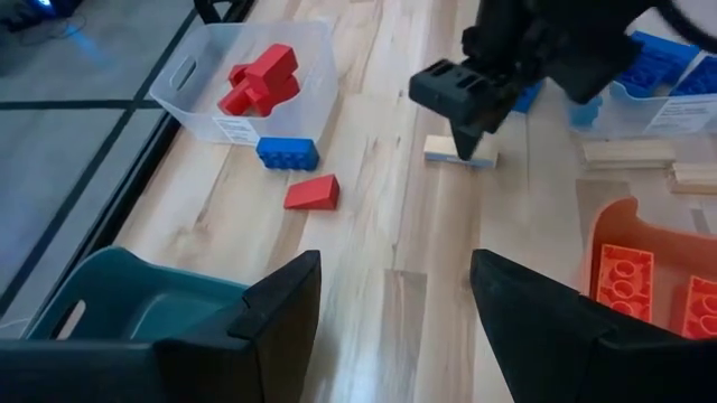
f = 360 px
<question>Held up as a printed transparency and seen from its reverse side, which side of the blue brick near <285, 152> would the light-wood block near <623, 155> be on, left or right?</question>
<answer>left</answer>
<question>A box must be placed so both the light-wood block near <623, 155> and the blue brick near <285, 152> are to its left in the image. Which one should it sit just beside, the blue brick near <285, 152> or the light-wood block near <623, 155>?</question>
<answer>the light-wood block</answer>
